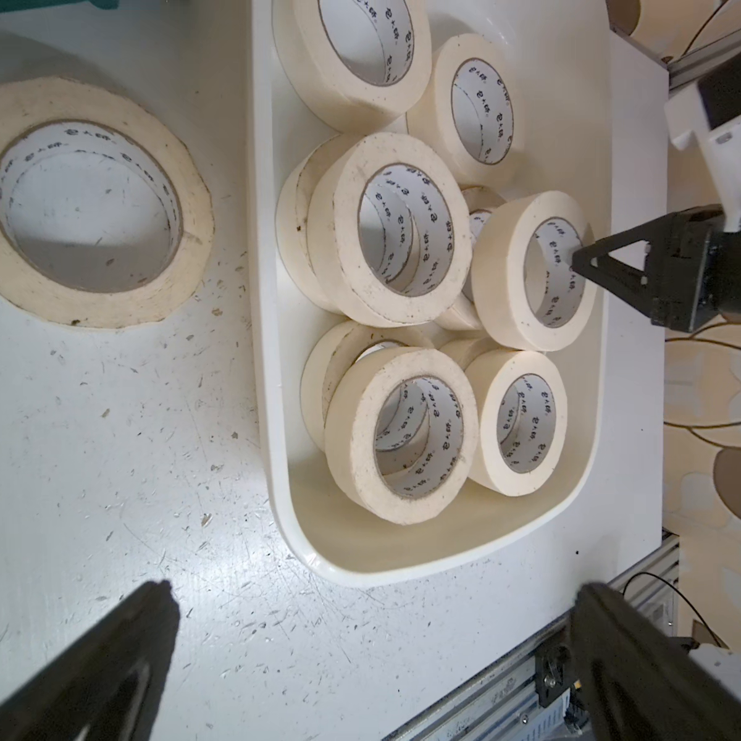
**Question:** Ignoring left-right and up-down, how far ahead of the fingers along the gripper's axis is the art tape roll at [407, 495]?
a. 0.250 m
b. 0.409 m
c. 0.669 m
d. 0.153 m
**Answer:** d.

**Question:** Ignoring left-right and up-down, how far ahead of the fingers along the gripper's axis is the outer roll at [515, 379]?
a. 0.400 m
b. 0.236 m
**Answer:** b.

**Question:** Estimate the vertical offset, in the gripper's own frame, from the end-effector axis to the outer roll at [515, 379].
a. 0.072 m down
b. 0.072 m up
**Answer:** a.

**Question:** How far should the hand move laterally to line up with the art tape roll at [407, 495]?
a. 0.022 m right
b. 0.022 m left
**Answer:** a.

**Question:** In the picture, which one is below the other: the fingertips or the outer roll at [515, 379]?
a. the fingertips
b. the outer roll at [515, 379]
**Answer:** a.

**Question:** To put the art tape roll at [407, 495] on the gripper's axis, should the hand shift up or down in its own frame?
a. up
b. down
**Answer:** b.

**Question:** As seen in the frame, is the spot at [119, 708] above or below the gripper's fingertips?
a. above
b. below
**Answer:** b.

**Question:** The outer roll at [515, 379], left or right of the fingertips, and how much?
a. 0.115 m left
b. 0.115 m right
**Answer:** b.

